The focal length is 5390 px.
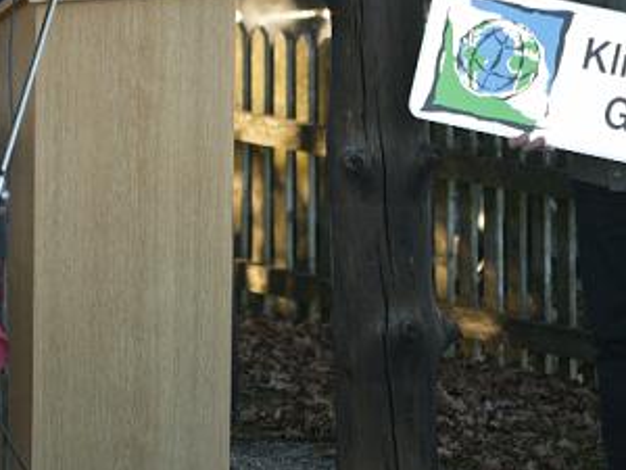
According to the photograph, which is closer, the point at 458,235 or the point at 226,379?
the point at 226,379

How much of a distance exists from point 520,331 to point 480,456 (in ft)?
7.55

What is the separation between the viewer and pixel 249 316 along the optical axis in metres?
20.5

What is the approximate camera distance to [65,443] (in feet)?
42.2

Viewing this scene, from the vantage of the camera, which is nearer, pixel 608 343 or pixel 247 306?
pixel 608 343

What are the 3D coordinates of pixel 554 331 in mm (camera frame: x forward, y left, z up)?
(18049, -806, -321)

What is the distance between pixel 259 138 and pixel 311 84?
25.1 inches

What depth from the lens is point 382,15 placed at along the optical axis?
13.6 m

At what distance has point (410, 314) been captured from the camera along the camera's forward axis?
45.3ft

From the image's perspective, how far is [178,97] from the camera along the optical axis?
42.2 feet

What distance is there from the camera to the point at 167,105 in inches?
505

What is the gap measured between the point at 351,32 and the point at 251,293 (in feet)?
23.2

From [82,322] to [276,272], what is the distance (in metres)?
7.61

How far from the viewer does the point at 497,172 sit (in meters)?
18.4

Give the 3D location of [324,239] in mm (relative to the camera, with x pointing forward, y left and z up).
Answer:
(20207, -43, -16)

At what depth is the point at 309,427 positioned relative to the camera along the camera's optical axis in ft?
54.4

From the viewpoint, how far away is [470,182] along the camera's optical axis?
1870 cm

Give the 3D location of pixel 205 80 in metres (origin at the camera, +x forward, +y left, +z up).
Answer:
(12.93, 0.26, 0.37)

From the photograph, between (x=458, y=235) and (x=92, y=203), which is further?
(x=458, y=235)

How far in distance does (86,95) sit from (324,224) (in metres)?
7.71

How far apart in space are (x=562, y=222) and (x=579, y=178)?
15.1 ft
